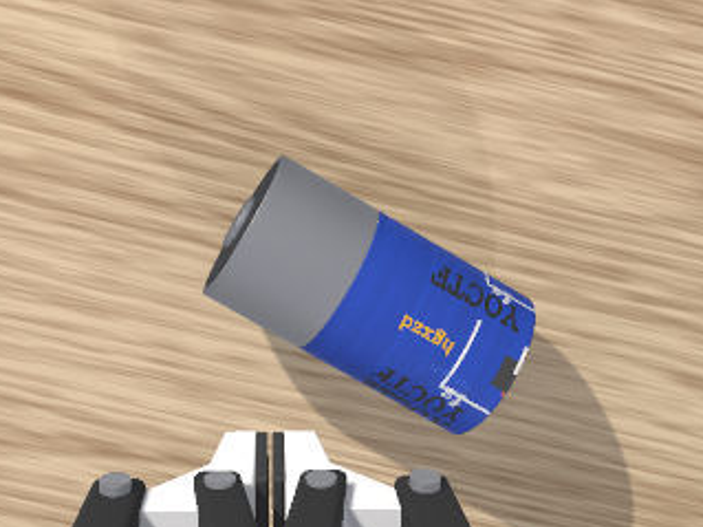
Prompt: Which one is closer to the lens, the battery @ column 373, row 298 or point column 591, row 435, in this image?
Response: the battery @ column 373, row 298

Prompt: Depth of point column 142, row 100 from the viewer, in centimeters?
Response: approximately 21.4 cm

Prompt: Distance, point column 578, row 164 to point column 591, row 435, in centimeters?
Response: approximately 6.6 cm

